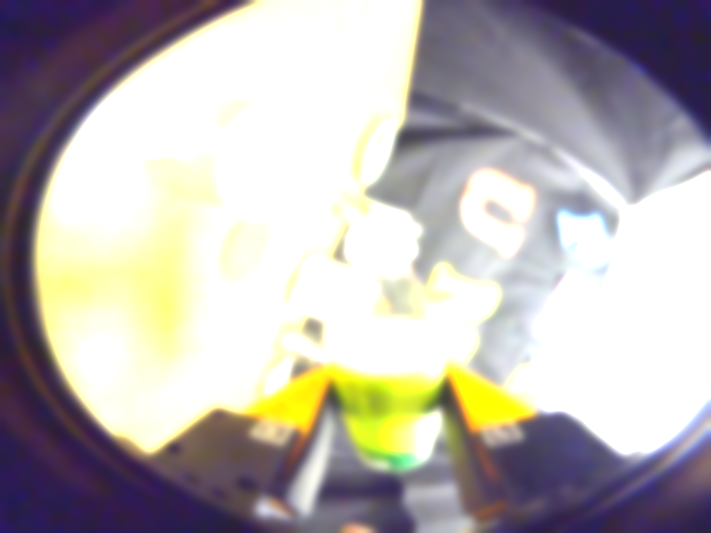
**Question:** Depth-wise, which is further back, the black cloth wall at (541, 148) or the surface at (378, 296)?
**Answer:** The black cloth wall at (541, 148)

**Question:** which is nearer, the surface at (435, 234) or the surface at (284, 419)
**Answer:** The surface at (284, 419)

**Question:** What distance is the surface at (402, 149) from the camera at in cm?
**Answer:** Roughly 73.4 cm

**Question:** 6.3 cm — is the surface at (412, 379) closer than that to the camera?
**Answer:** No

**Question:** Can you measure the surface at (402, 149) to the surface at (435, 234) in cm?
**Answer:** Roughly 36.7 cm

